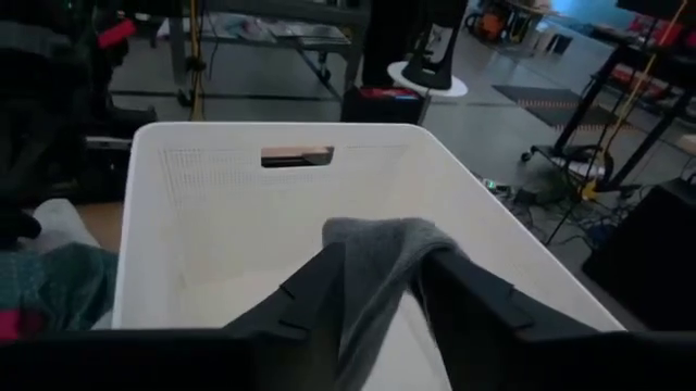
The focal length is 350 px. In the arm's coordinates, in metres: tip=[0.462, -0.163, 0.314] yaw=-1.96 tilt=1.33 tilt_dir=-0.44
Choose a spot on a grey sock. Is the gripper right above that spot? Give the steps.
Grey sock: pixel (381, 255)
Going straight down, the gripper lands at: (386, 257)
Offset right in the picture ≈ -0.001 m
Offset up in the picture ≈ 0.002 m
Picture right, in the arm's axes = (cos(yaw), sin(yaw)) = (cos(-1.96), sin(-1.96)) = (-0.379, -0.925)
Picture up, in the arm's axes = (-sin(yaw), cos(yaw)) = (0.925, -0.379)
Move = offset right × picture right + offset up × picture up = -0.001 × (-0.379, -0.925) + 0.002 × (0.925, -0.379) = (0.002, 0.000) m
New position = tip + move = (0.462, -0.163) + (0.002, 0.000) = (0.464, -0.163) m
Length of the move = √(0.002² + 0.000²) = 0.002 m
Lined up (within 0.02 m)? 0.002 < 0.02, so yes
